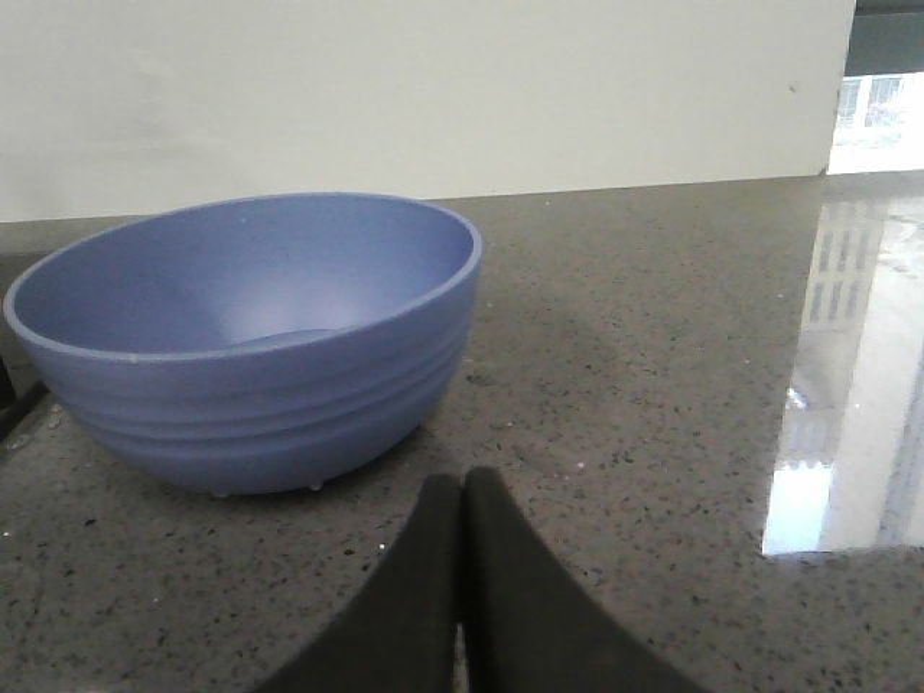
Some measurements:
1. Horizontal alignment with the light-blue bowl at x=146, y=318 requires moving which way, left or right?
Relative to the end effector, the light-blue bowl falls on the left.
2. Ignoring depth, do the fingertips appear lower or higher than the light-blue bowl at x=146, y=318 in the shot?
In the shot, the fingertips appear lower than the light-blue bowl at x=146, y=318.
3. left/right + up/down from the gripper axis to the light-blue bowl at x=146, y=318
The in-plane displacement from the gripper axis to the light-blue bowl at x=146, y=318 amounts to 4.9in left and 0.9in down.
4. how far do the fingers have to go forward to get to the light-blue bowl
Counting only the direction the gripper points, the light-blue bowl is ahead of the jaw tips by 6.6in.
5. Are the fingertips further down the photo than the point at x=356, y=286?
Yes.
